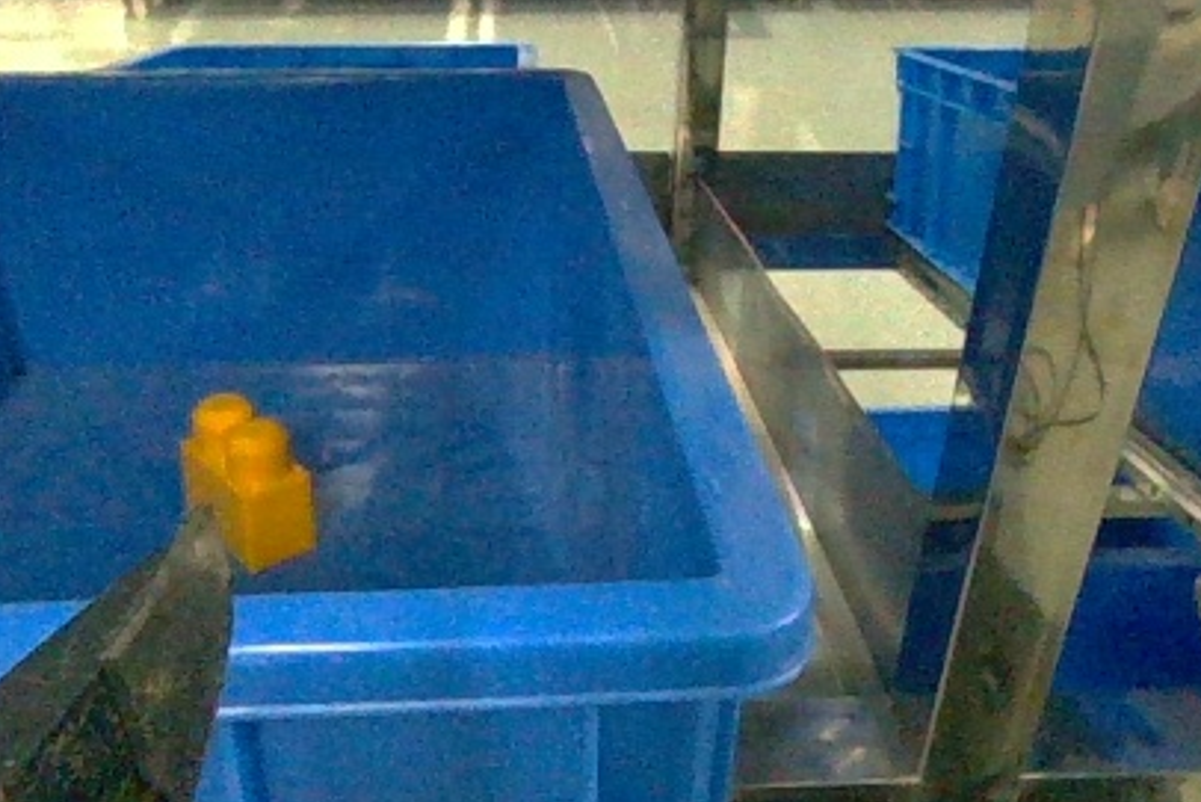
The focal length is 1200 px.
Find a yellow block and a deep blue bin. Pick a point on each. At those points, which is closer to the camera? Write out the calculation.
Yellow block: pixel (247, 480), depth ≈ 49.5 cm
Deep blue bin: pixel (525, 631), depth ≈ 20.7 cm
Depths: 20.7 < 49.5
Closer to the camera: deep blue bin
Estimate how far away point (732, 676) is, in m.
0.213
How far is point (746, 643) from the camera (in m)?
0.211
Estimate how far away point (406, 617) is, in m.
0.207
